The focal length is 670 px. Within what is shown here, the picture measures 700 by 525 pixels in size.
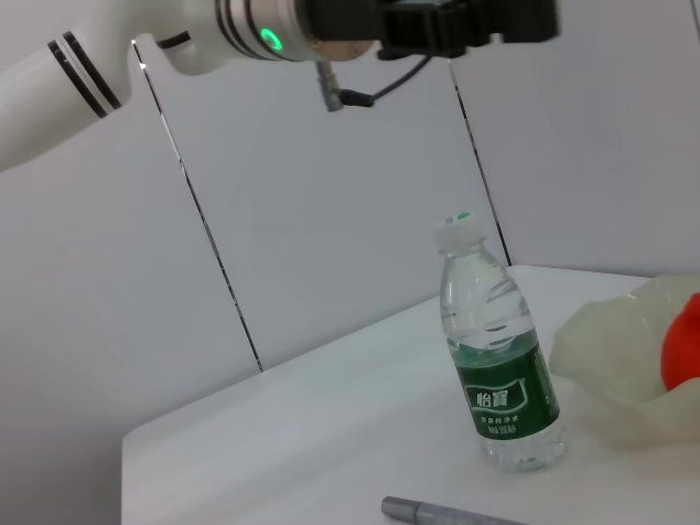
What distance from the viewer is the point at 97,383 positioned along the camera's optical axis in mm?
845

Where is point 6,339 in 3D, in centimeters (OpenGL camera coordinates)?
(-41.0, -9.1, -80.9)

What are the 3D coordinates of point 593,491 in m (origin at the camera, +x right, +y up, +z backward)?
(0.149, -0.140, -0.410)

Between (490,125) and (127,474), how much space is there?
62.8 cm

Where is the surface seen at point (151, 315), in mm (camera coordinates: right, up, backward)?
(-253, -68, -860)

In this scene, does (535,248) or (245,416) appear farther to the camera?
(535,248)

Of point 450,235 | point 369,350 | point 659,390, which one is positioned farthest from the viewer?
point 369,350

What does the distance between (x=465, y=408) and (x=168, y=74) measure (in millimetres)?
556

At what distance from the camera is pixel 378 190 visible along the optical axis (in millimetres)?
937

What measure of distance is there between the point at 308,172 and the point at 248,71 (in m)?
0.150

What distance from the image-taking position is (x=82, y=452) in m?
0.845

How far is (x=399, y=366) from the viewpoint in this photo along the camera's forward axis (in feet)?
2.424

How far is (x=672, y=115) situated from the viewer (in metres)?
0.650

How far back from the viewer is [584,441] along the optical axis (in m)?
0.467

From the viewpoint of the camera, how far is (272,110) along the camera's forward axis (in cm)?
88.5

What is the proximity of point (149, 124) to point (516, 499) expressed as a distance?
0.635 metres

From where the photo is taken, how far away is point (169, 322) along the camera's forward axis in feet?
2.844

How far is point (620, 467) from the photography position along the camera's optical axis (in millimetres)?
425

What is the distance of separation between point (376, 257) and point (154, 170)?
1.045 ft

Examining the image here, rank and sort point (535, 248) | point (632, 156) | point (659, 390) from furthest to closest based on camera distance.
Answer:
point (535, 248)
point (632, 156)
point (659, 390)

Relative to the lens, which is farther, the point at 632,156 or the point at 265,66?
the point at 265,66

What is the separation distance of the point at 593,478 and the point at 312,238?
0.559 m

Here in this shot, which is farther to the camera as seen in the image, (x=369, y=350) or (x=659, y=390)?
(x=369, y=350)
